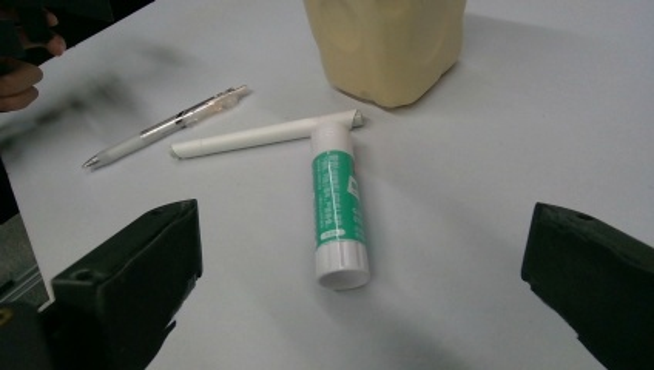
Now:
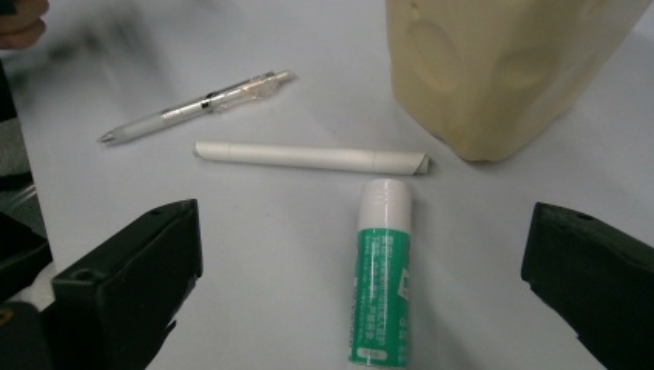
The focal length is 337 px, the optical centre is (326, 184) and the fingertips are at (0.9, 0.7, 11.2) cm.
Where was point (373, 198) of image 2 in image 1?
[319, 134]
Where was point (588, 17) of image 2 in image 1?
out of view
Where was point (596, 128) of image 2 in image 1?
[481, 74]
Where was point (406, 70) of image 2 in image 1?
[328, 45]
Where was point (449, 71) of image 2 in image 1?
[353, 26]
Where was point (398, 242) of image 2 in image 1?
[343, 159]
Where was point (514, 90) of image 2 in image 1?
[397, 17]
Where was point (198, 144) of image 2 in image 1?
[173, 145]
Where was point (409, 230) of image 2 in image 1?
[352, 155]
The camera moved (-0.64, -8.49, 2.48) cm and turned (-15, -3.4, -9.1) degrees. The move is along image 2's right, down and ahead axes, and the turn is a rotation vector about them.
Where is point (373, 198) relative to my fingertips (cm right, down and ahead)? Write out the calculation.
Match in image 1: (319, 134)
Lens distortion: small
With the camera's turn undone = (319, 134) rotated by (15, 3.4, 9.1) degrees = (355, 39)
Shift in y = 39 − 198 = -159 px
Pixels from centre = 39 − 184 = -145 px
Depth = (focal length × move down − pixels from centre × move ahead) ÷ shift = (337 × (-8.49) − (-145) × 2.48) ÷ (-159) = (-2861.13 − (-359.6)) ÷ (-159) = -2501.53 ÷ (-159) = 15.7 cm
Right of the camera = (x − centre x) × depth ÷ focal length = (373 − 326) × 15.7 ÷ 337 = 2.2 cm
Down from the camera = (y − centre y) × depth ÷ focal length = (198 − 184) × 15.7 ÷ 337 = 0.7 cm
Offset = (right, down, depth) − fingertips = (2.2, 0.7, 15.7) − (0.9, 0.7, 11.2) = (1.3, 0.0, 4.5) cm
Between the fingers? no
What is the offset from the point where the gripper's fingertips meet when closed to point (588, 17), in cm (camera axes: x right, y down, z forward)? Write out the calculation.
Match in image 1: out of view, so can't triangulate
Depth ≈ 9.5 cm
Right of the camera = (x − centre x) × depth ÷ focal length = (588 − 326) × 9.5 ÷ 337 = 7.4 cm
Down from the camera = (y − centre y) × depth ÷ focal length = (17 − 184) × 9.5 ÷ 337 = -4.7 cm
Offset = (right, down, depth) − fingertips = (7.4, -4.7, 9.5) − (0.9, 0.7, 11.2) = (6.5, -5.4, -1.7) cm
Between the fingers? no
